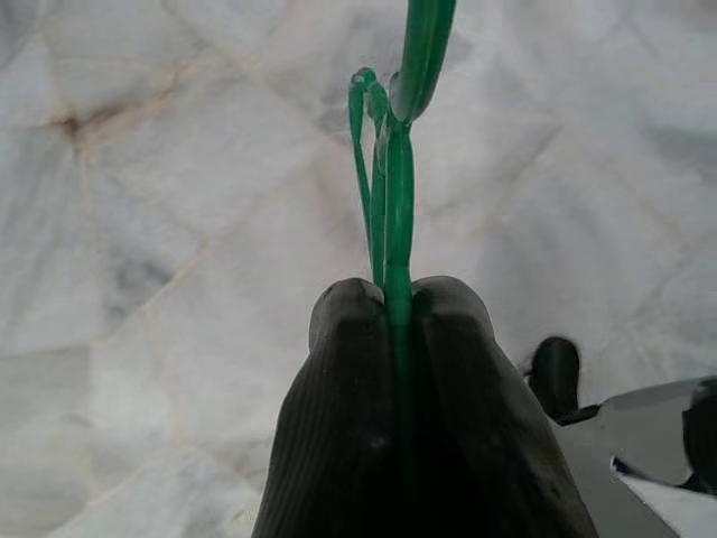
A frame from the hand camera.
what's the real distance pixel (171, 296) to pixel (220, 313)
1. 10 inches
2. 5 inches
3. 3 inches
Answer:
3
Checking: how far is pixel (220, 313) from my camera right now?
1. 18 inches
2. 25 inches
3. 12 inches
Answer:
2
Measure how far pixel (171, 303) and pixel (57, 272) are from each other.
1. 3 inches
2. 6 inches
3. 2 inches
Answer:
2
What depth would a depth sensor at the camera report for pixel (289, 116)?
1. 26 inches
2. 7 inches
3. 51 inches
4. 13 inches
Answer:
1
I need the actual distance from pixel (289, 116) to pixel (48, 177), not the on-screen one.
1. 39 inches
2. 28 inches
3. 14 inches
4. 19 inches
Answer:
3
Is it more than 52 inches from the camera to pixel (57, 272)?
1. No
2. Yes
Answer:
1
I need to know: is pixel (48, 177) over 10 inches from the camera?
1. No
2. Yes
Answer:
2
